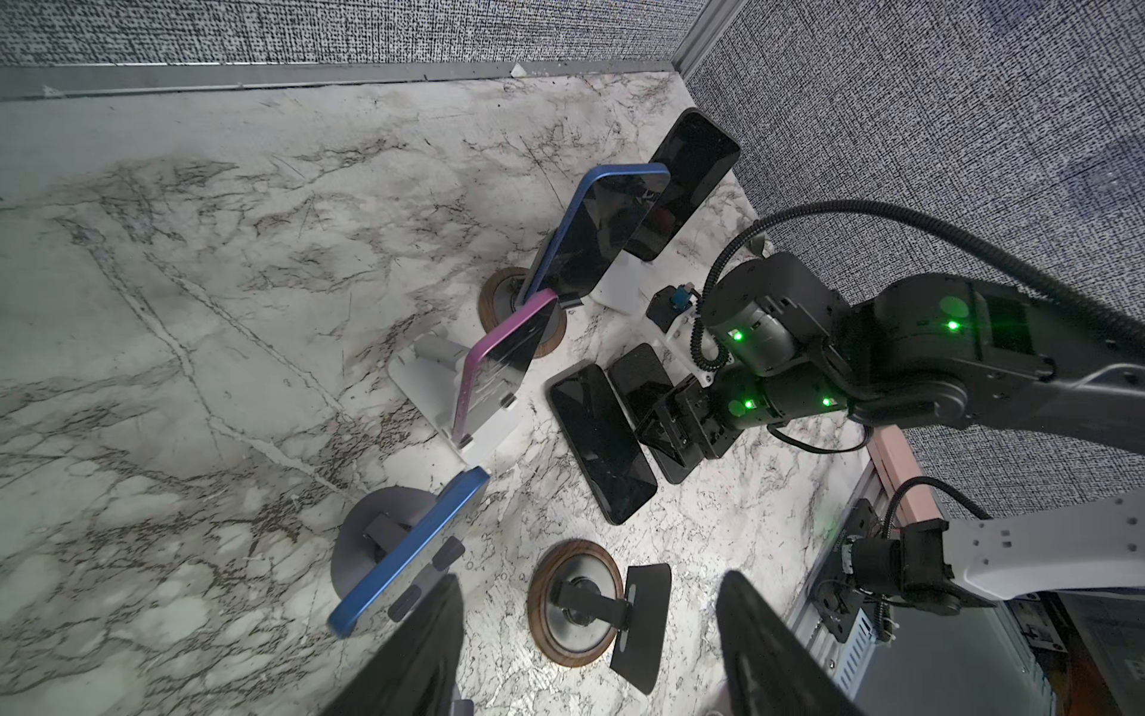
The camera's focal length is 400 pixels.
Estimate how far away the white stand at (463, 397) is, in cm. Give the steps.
Actual span ≈ 11.0 cm
Opposite edges: (414, 341), (501, 442)
Span in the image = √((501 - 414)² + (442 - 341)²) = 133 px
Depth = focal length × actual span / span in the image = 400 × 11.0 / 133 = 33.1 cm
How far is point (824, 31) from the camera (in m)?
0.60
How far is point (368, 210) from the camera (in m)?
0.36
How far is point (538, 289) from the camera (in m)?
0.33
